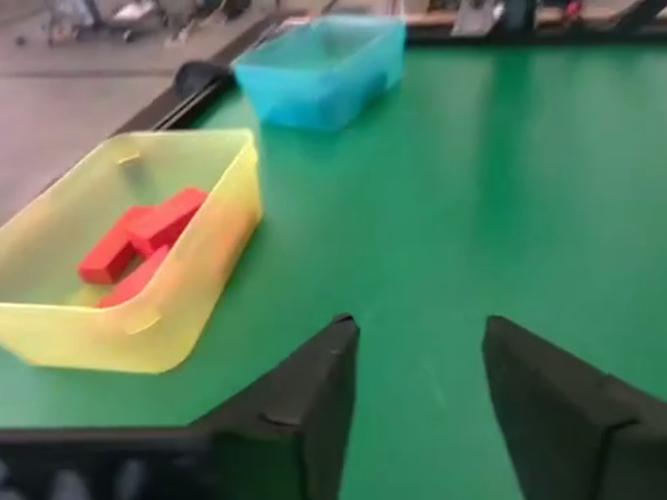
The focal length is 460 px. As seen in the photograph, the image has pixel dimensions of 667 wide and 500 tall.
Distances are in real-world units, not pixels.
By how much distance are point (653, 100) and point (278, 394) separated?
1.625 feet

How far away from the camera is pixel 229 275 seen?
1.050 ft

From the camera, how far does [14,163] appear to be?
240.3 cm

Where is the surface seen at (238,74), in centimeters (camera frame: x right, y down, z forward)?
(-9.6, -18.1, 48.2)

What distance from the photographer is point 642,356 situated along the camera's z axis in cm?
22.5

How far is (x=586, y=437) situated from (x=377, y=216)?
29.6 centimetres

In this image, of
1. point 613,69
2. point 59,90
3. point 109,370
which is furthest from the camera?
point 59,90

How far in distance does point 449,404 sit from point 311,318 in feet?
0.33

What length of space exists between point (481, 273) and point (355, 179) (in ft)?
0.49

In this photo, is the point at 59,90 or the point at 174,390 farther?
the point at 59,90

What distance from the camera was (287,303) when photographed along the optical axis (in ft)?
0.99

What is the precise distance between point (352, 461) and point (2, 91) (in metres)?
3.82

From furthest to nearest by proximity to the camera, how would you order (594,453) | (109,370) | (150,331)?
(109,370) → (150,331) → (594,453)

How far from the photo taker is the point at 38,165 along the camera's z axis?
235.2 centimetres

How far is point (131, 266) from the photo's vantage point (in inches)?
13.64

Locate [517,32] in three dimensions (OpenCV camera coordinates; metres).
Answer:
(0.246, -0.291, 0.584)

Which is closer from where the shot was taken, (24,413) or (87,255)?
(24,413)

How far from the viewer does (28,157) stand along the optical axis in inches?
95.70

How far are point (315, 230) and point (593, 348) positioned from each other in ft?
0.68

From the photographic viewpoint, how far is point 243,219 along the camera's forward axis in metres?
0.33

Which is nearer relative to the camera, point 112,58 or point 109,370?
point 109,370

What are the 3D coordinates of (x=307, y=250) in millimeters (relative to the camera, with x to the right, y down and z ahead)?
(-18, 0, 336)

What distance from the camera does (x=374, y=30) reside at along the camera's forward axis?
559 mm
